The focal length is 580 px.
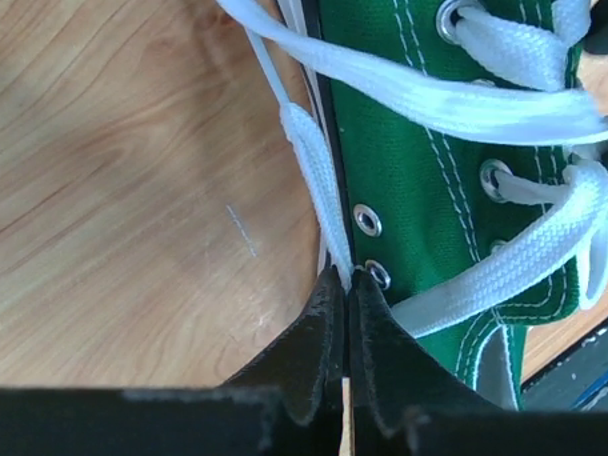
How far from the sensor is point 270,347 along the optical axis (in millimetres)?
96

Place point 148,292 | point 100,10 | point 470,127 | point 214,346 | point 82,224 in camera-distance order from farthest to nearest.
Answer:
point 214,346
point 148,292
point 82,224
point 100,10
point 470,127

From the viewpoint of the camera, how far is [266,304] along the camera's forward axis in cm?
19.3

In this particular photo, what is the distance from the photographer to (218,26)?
0.133 metres

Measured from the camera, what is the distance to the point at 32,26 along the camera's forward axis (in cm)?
11.8

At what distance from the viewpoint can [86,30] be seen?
4.81 inches

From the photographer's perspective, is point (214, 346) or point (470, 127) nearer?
point (470, 127)

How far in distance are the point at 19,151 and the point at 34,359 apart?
0.211ft

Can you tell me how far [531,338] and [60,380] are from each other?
22.2 centimetres

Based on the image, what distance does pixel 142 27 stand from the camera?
12.6 cm

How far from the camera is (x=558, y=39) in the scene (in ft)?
0.314

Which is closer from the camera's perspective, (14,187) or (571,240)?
(571,240)

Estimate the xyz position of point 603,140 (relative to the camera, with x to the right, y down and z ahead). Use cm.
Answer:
(5.3, -1.5, 9.7)

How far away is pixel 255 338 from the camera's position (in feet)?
0.656

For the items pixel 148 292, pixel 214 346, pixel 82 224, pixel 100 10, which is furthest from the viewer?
pixel 214 346

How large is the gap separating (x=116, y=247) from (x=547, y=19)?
0.117m

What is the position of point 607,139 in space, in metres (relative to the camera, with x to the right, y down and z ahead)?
(0.058, -0.017, 0.105)

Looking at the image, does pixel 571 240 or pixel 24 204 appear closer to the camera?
pixel 571 240

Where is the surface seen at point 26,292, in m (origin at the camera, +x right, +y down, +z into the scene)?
(-0.070, 0.016, 0.152)

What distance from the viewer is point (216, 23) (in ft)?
0.434

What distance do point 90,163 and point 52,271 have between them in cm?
3.2

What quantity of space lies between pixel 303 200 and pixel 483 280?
0.073 m

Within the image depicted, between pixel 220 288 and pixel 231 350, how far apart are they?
0.029 m
